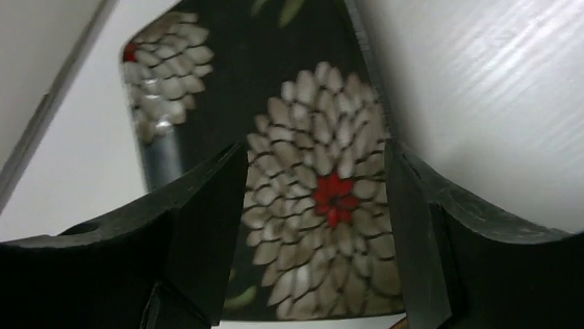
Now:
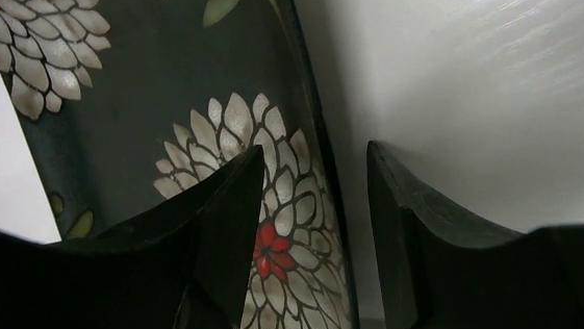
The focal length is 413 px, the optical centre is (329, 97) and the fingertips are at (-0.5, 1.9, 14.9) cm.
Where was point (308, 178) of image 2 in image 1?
[365, 114]
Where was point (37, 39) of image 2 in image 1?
[158, 79]
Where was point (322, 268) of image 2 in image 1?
[380, 188]
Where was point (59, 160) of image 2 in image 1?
[163, 175]
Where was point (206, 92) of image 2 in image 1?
[281, 78]
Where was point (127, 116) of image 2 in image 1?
[219, 123]
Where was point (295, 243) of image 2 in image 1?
[356, 179]
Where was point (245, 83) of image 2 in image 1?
[309, 59]
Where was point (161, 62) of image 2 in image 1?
[248, 69]
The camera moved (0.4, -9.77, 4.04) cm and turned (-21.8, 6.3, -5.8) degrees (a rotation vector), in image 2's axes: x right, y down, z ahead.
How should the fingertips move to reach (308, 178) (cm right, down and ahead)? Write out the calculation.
In image 1: (365, 114)
Lens distortion: small
With the camera's turn undone = (365, 114) rotated by (21.8, -6.3, 5.8) degrees = (326, -47)
Shift in y = -47 - 178 = -225 px
Pixels from centre = -47 - 97 = -144 px
Depth = (focal length * move down - pixels from centre * move ahead) / shift = (413 * (-9.77) - (-144) * 4.04) / (-225) = (-4035.01 - (-581.76)) / (-225) = -3453.25 / (-225) = 15.3 cm
Right of the camera = (x - centre x) * depth / focal length = (308 - 329) * 15.3 / 413 = -0.8 cm
Down from the camera = (y - centre y) * depth / focal length = (178 - 97) * 15.3 / 413 = 3.0 cm
Offset = (right, down, depth) - fingertips = (-0.8, 3.0, 15.3) - (-0.5, 1.9, 14.9) = (-0.3, 1.1, 0.4) cm
Is that point where the fingertips would close? maybe
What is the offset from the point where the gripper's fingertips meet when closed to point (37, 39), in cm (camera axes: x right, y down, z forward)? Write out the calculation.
In image 1: (158, 79)
Lens distortion: small
With the camera's turn undone = (158, 79) rotated by (21.8, -6.3, 5.8) degrees = (91, -119)
Shift in y = -119 - 39 = -158 px
Pixels from centre = -119 - 97 = -216 px
Depth = (focal length * move down - pixels from centre * move ahead) / shift = (413 * (-9.77) - (-216) * 4.04) / (-158) = (-4035.01 - (-872.64)) / (-158) = -3162.37 / (-158) = 20.0 cm
Right of the camera ≈ -14.3 cm
Down from the camera ≈ -2.9 cm
Offset = (right, down, depth) - fingertips = (-14.3, -2.9, 20.0) - (-0.5, 1.9, 14.9) = (-13.8, -4.8, 5.1) cm
Is that point where the fingertips would close? no
